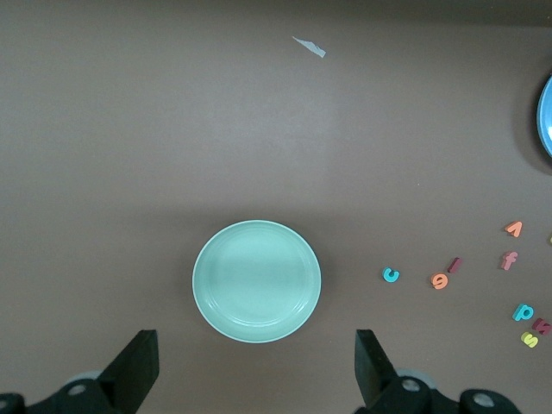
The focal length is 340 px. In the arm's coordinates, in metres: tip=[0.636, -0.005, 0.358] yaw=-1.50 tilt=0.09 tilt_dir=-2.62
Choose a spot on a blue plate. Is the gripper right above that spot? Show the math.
Blue plate: at (255, 282)
Spot straight below the gripper: (263, 212)
Error right in the picture: about -0.014 m
Error up in the picture: about -0.113 m
Picture right, in the arm's axes = (cos(yaw), sin(yaw)) = (cos(-1.50), sin(-1.50)) = (0.071, -0.997)
Picture up, in the arm's axes = (-sin(yaw), cos(yaw)) = (0.997, 0.071)
Move = error right * picture right + error up * picture up = -0.014 * (0.071, -0.997) + (-0.113) * (0.997, 0.071) = (-0.114, 0.006) m
Target = tip + move = (0.636, -0.005) + (-0.114, 0.006) = (0.522, 0.001) m
Length of the move = sqrt((-0.114)^2 + 0.006^2) = 0.114 m
Lined up (within 0.02 m)? 0.114 >= 0.02, so no
